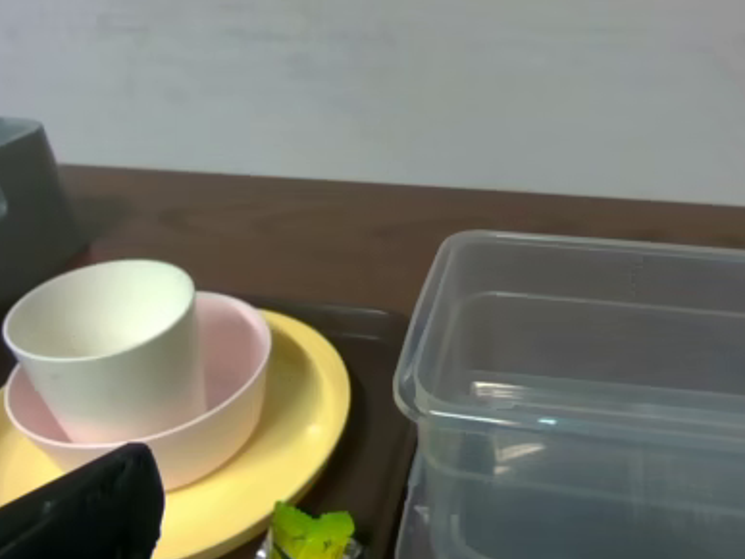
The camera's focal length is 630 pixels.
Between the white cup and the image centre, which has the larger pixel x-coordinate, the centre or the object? The centre.
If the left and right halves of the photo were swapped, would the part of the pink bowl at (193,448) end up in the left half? No.
